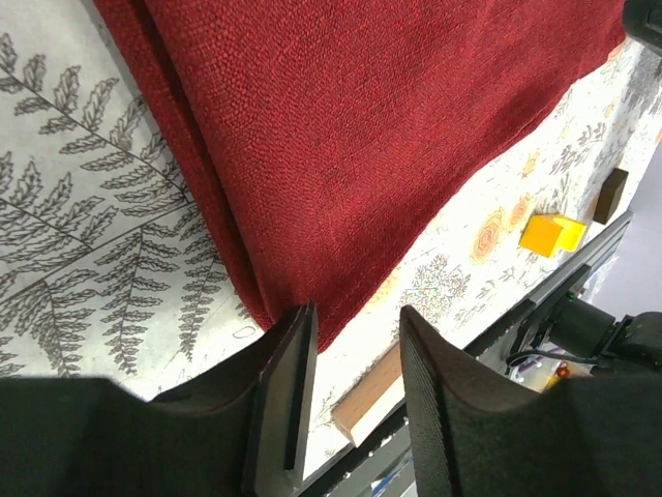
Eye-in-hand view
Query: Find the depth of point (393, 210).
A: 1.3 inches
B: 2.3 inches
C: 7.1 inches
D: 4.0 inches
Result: C
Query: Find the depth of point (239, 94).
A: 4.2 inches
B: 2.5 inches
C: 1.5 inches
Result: A
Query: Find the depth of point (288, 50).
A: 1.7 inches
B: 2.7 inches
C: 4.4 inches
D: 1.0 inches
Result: C
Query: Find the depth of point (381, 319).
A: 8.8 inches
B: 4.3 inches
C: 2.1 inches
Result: A
